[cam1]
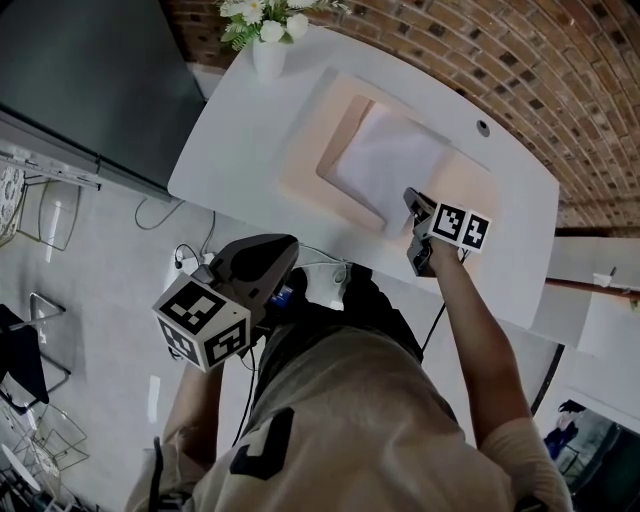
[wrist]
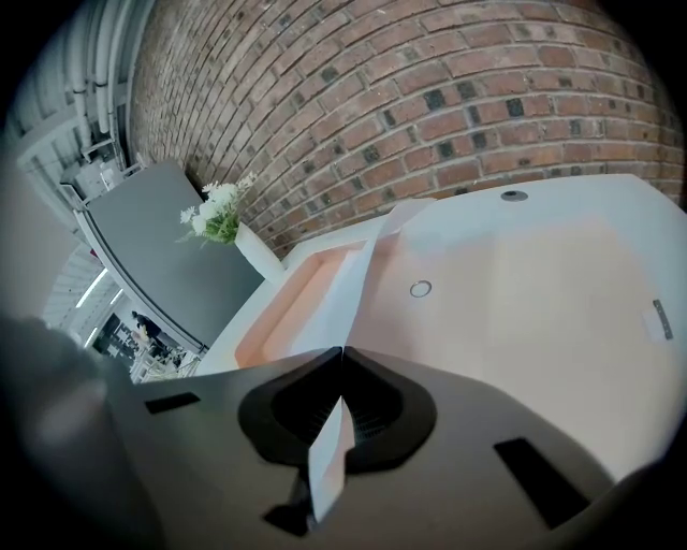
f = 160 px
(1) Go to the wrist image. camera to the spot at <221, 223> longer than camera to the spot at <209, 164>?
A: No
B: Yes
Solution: A
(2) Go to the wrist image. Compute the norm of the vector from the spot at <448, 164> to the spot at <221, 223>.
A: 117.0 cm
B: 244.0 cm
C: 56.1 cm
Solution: C
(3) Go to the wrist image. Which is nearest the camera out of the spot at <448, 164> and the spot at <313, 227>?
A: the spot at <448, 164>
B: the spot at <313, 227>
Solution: A
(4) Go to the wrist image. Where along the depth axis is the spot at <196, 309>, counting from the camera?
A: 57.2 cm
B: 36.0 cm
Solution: A
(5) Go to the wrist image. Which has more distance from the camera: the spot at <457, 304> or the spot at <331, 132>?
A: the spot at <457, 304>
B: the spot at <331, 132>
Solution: B
